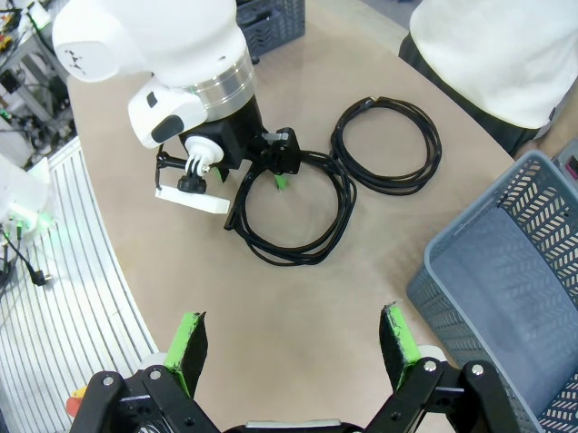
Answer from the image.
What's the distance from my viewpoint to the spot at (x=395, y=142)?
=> About 47.4 centimetres
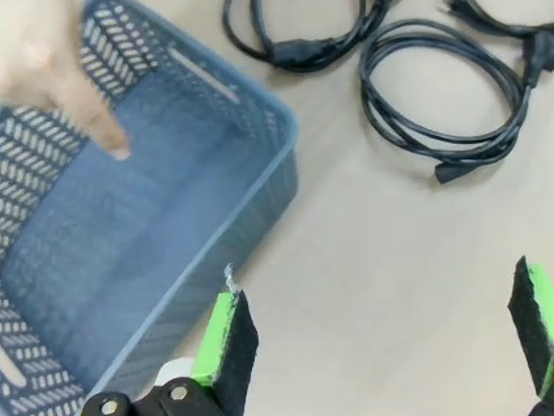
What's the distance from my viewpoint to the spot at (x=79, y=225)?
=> About 44.0 centimetres
